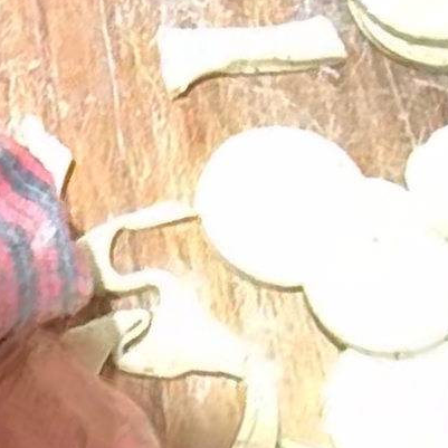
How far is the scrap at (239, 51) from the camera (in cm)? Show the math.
Edge pixels: (159, 66), (337, 30)
True size ≈ 9.1 cm
Size in the image = √((337 − 159)² + (66 − 30)²) = 182 px
Focal length ≈ 840 px
Distance from the camera = focal length × true size / size in the image = 840 × 9.1 / 182 = 42.0 cm
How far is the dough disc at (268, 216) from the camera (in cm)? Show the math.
Edge pixels: (311, 131), (234, 268)
True size ≈ 7.3 cm
Size in the image = √((311 − 234)² + (268 − 131)²) = 157 px
Distance from the camera = focal length × true size / size in the image = 840 × 7.3 / 157 = 39.1 cm
